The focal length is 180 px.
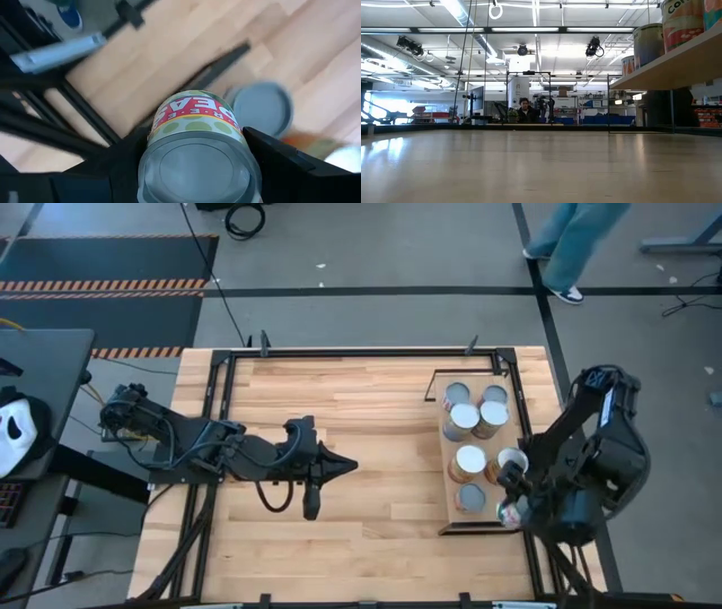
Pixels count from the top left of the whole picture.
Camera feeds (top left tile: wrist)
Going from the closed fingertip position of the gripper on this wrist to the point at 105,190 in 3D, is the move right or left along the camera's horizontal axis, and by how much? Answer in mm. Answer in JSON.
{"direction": "left", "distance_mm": 33}

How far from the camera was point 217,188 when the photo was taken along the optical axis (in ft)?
0.30

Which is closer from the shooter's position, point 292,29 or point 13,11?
point 13,11

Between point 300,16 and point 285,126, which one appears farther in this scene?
point 300,16

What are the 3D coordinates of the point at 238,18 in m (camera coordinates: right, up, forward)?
(0.124, 0.174, 0.380)

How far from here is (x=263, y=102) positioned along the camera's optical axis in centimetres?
18.0

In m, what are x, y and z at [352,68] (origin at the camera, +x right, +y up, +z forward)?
(0.397, 0.079, 0.415)

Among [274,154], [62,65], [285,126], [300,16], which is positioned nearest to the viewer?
[274,154]

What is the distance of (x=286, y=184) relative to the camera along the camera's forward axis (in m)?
0.07

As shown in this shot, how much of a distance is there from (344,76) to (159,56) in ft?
1.39

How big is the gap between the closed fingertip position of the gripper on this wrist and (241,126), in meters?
0.09

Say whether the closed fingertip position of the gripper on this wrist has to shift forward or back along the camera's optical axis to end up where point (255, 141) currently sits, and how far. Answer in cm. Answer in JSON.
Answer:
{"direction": "back", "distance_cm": 2.0}

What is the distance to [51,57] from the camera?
28.0 centimetres

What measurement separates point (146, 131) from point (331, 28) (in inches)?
19.81

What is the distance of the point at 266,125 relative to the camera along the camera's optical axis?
0.18 metres

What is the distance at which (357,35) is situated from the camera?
41.1cm

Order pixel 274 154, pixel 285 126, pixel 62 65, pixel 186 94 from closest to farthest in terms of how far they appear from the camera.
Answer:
1. pixel 274 154
2. pixel 186 94
3. pixel 285 126
4. pixel 62 65

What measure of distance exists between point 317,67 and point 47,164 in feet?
1.98

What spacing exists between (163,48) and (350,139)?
48.3cm

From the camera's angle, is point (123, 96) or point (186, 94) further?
point (123, 96)

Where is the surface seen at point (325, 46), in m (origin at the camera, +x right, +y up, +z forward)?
(0.327, 0.125, 0.405)

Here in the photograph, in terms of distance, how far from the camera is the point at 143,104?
369mm

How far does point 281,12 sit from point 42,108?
51.3cm

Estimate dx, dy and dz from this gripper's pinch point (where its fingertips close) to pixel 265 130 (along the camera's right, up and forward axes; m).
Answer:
(0.076, -0.010, 0.074)

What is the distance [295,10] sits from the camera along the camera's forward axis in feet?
1.28

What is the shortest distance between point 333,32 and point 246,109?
1.291ft

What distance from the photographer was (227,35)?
1.245ft
